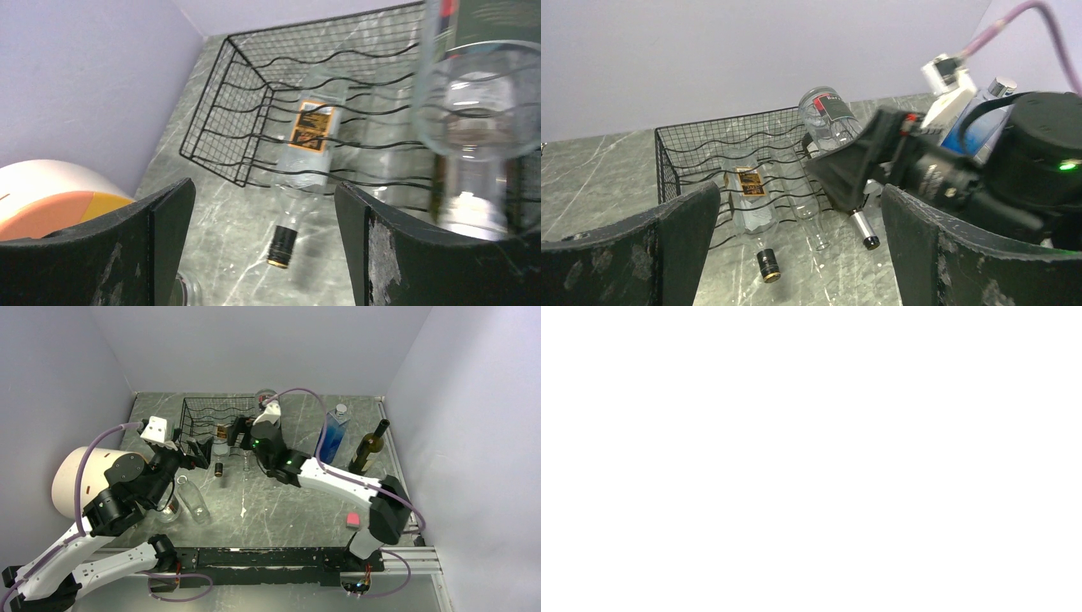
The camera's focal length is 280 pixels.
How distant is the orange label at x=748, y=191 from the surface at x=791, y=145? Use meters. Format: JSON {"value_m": 0.222}
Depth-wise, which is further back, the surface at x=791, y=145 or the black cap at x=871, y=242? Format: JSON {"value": "surface at x=791, y=145"}
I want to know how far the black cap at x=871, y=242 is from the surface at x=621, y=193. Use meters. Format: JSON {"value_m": 0.511}
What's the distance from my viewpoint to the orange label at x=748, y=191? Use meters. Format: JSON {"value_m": 0.506}
